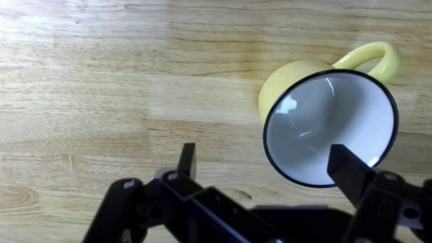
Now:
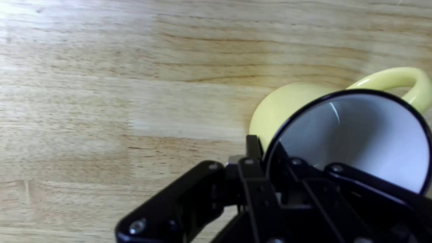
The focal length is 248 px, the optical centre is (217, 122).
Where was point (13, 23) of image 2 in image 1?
[58, 32]
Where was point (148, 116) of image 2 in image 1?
[163, 104]
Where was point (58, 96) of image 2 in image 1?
[93, 88]
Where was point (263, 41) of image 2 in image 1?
[255, 42]
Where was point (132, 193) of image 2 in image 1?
[151, 165]
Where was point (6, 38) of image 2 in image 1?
[53, 44]
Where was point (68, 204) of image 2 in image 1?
[102, 174]
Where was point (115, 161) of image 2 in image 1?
[138, 139]
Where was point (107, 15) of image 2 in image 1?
[130, 23]
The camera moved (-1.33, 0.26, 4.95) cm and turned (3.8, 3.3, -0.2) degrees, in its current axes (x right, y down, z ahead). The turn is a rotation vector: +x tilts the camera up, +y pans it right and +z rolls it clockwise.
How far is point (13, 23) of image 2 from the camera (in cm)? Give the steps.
In image 1: (58, 32)
Lens distortion: small
Corrected for the turn = (58, 32) rotated by (-3.8, -3.3, 0.2) degrees = (41, 46)
Shift in x = 41 - 13 = 28 px
Pixels from centre = 41 - 217 = -176 px
Depth = (focal length * move right - pixels from centre * move ahead) / shift = (248 * (-1.33) - (-176) * 4.95) / 28 = (-329.84 - (-871.2)) / 28 = 541.36 / 28 = 19.3 cm
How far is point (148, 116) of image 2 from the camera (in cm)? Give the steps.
In image 1: (163, 104)
Lens distortion: small
Corrected for the turn = (163, 104) rotated by (-3.8, -3.3, 0.2) degrees = (148, 120)
Shift in y = 120 - 116 = 4 px, too small to triangulate
Estimated depth ≈ 21.6 cm
